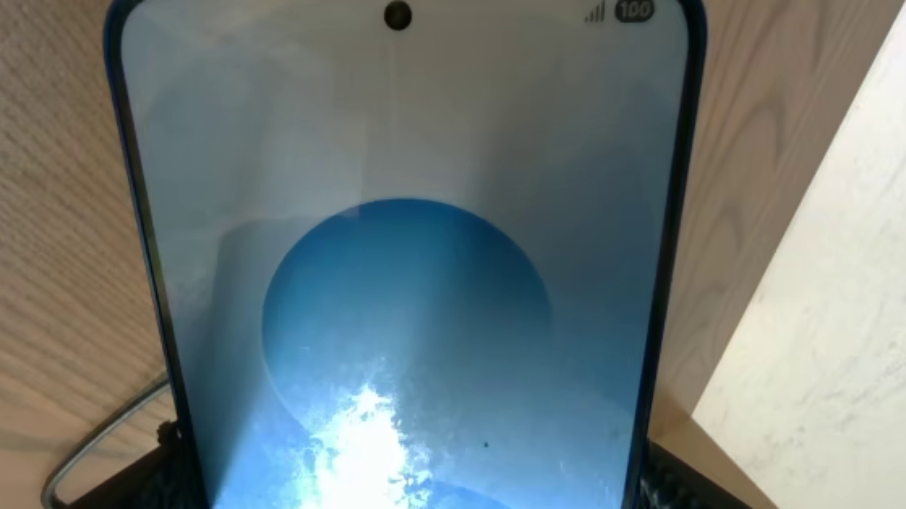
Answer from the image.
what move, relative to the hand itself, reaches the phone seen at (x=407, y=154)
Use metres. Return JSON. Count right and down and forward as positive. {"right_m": 0.000, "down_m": -0.057, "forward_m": -0.001}
